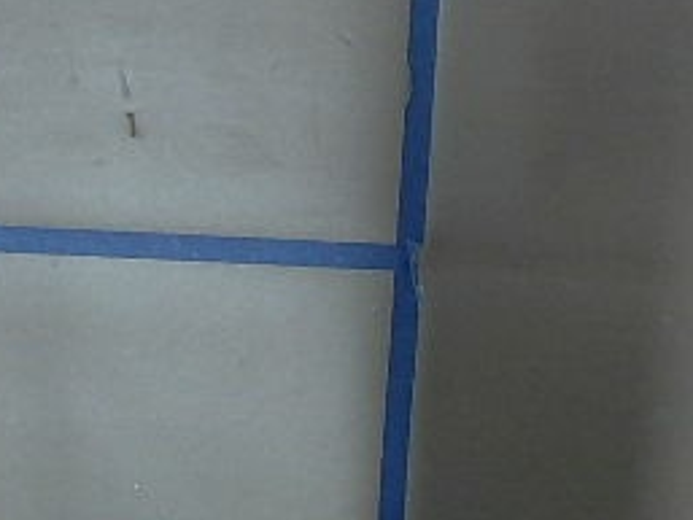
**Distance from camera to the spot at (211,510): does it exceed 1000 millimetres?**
no

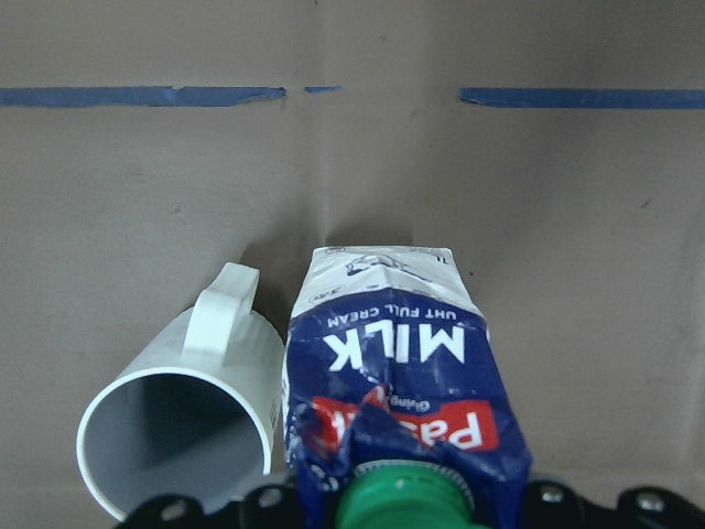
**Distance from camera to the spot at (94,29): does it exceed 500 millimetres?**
no

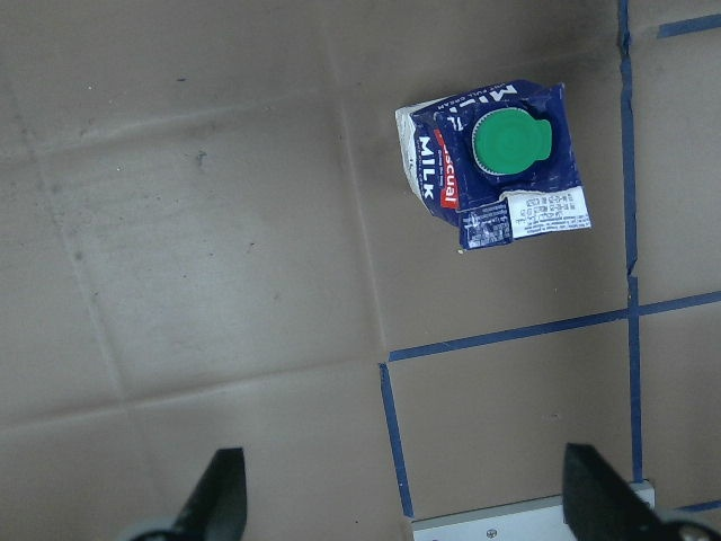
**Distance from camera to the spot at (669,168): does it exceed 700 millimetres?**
no

